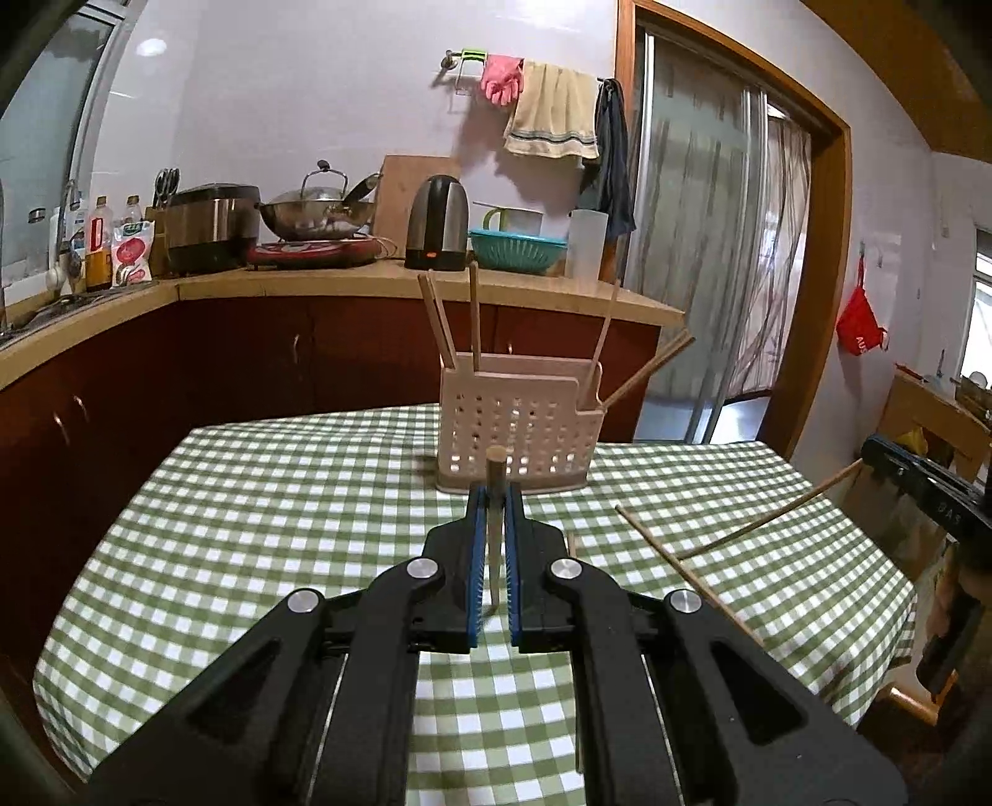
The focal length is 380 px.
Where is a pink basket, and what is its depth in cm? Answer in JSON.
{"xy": [521, 404], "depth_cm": 38.0}
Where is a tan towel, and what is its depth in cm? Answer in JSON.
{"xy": [552, 121], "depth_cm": 95.4}
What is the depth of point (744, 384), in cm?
186.8
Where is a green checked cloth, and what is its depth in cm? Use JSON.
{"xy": [253, 513], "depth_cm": 32.8}
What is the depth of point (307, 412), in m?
0.760
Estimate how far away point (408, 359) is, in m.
0.741
